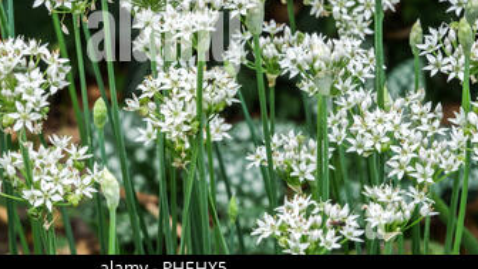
[request] i need the depth for the green stem at x=118, y=130
[reply] 55.4 cm
[request] i need the depth for pixel x=450, y=56
[reply] 55.1 cm
[request] i need the depth for the white flower cluster at x=10, y=84
[reply] 49.2 cm
[request] i need the depth for the green seed pod at x=110, y=188
[reply] 48.8 cm
[request] i need the depth for the clump of white blossoms at x=397, y=135
[reply] 51.8 cm
